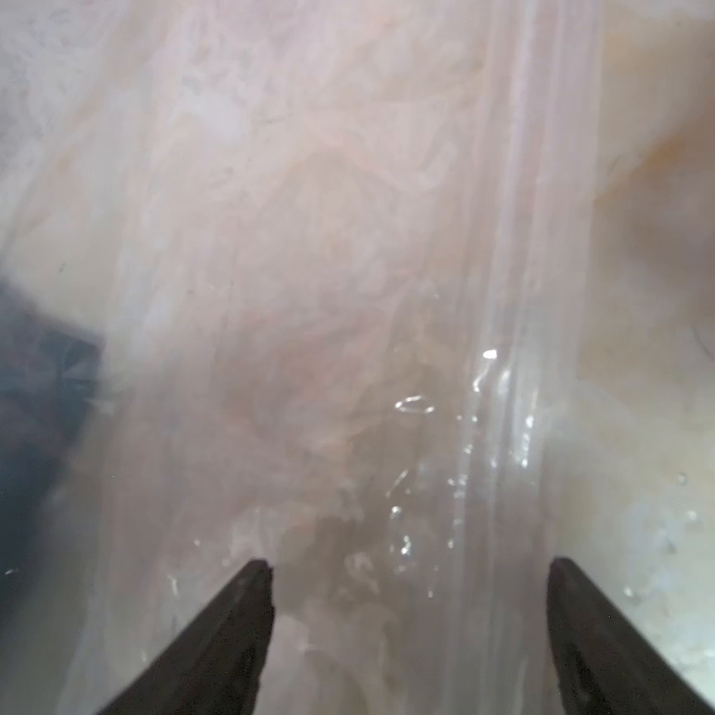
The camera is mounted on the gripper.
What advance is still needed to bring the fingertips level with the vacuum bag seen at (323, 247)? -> 6.6 cm
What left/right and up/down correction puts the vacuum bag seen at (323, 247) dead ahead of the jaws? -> 2.6 cm left, 5.9 cm up
